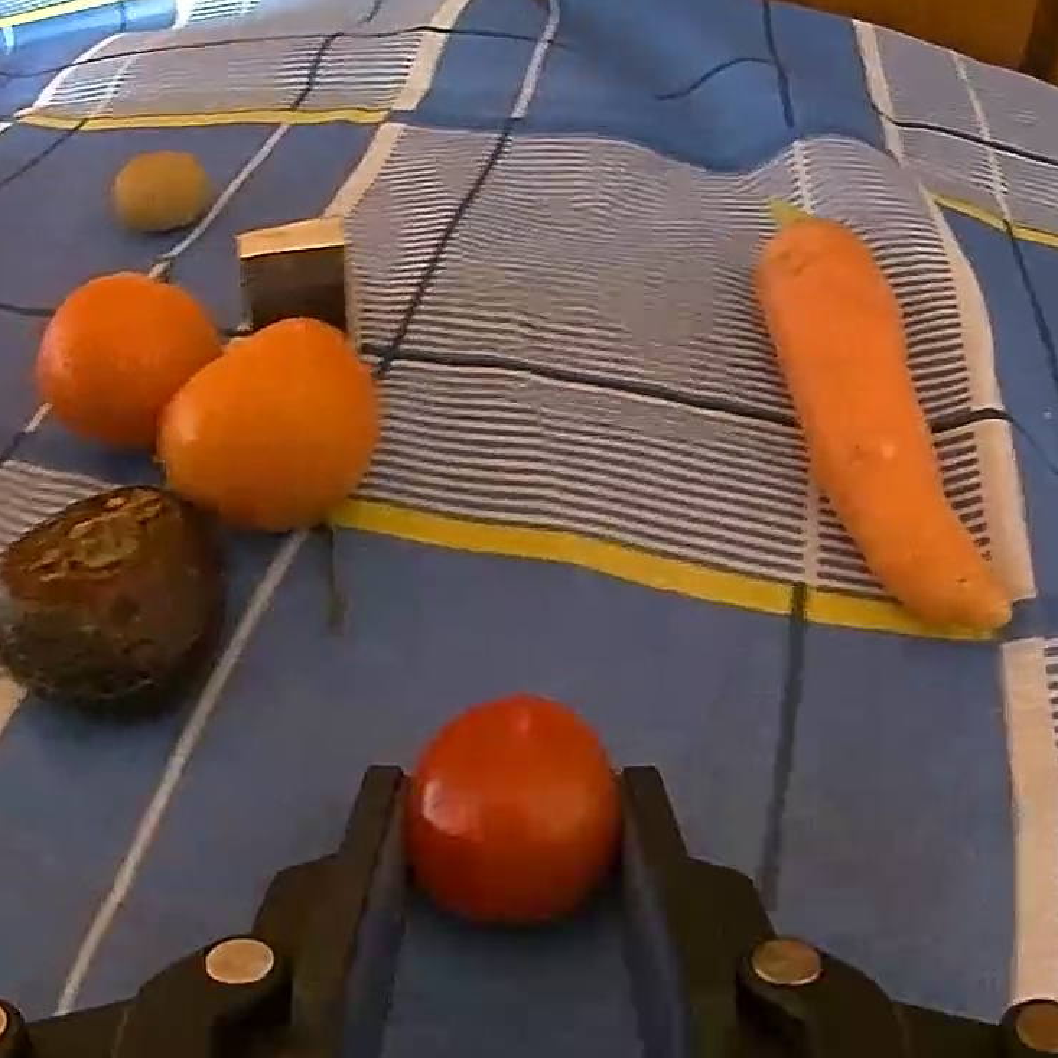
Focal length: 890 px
**Question:** If the image is cropped to the columns between its left edge and the dark cut chunk's center, is the dark rough fruit near x=107, y=592's center inside the crop?
**Answer:** Yes.

**Question:** Which direction would be a mistaken instruction for sliding from the dark rough fruit near x=107, y=592 over to the dark cut chunk in this image, left or right?
**Answer:** Left.

**Question:** Which direction, left or right, would a camera pan that heads toward the carrot?
**Answer:** Right.

**Question:** Suppose the robot is aiming for the carrot but is positioned above the red tomato near x=513, y=810 by mistake. To fix this, should it move left or right?
**Answer:** Right.

**Question:** Sweeping upward from the bottom border of the picture, would the carrot be reached after the red tomato near x=513, y=810?
**Answer:** Yes.

